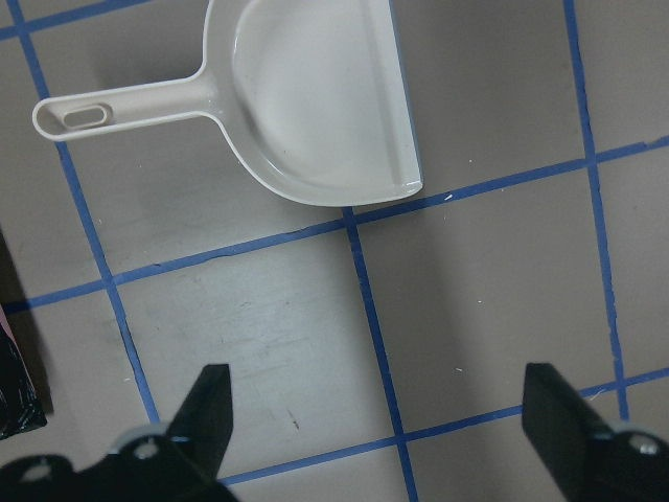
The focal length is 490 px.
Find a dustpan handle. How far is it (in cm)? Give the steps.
Pixel: (91, 114)
Endpoints: (34, 123), (212, 93)
Apparent size = √((212 - 34)² + (123 - 93)²) = 181 px
True size ≈ 12.6 cm
Distance = focal length × true size / apparent size = 490 × 12.6 / 181 = 34.1 cm
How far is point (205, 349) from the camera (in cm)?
48.2
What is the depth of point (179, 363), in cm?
48.3
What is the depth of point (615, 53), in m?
0.451
